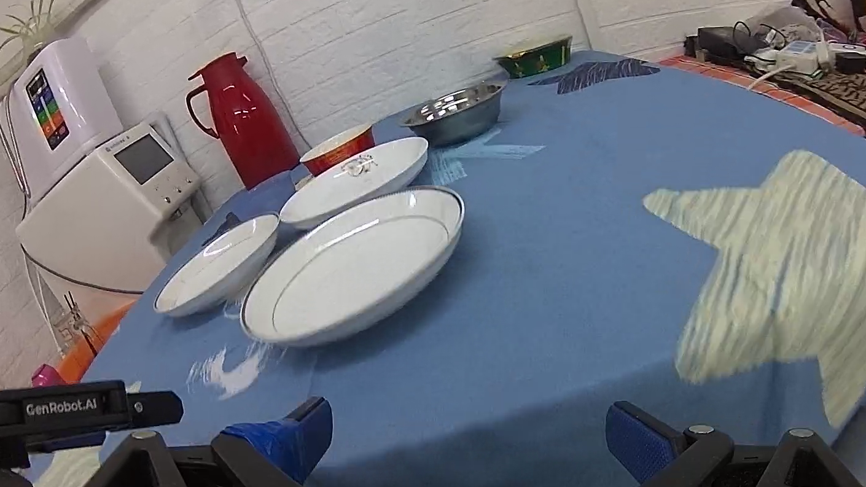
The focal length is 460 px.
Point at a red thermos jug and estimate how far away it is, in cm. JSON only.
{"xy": [250, 130], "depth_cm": 81.2}
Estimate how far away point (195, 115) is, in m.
0.777
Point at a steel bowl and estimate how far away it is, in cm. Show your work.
Position in the image: (459, 116)
Edge pixels: (412, 131), (500, 102)
Apparent size = sqrt((500 - 412)^2 + (131 - 102)^2) = 93 px
Actual size ≈ 11.1 cm
Distance from the camera = focal length * actual size / apparent size = 460 * 11.1 / 93 = 54.9 cm
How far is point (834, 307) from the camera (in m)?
0.170
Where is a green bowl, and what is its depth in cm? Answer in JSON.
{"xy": [530, 61], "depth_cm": 76.3}
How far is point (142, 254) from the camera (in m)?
0.781
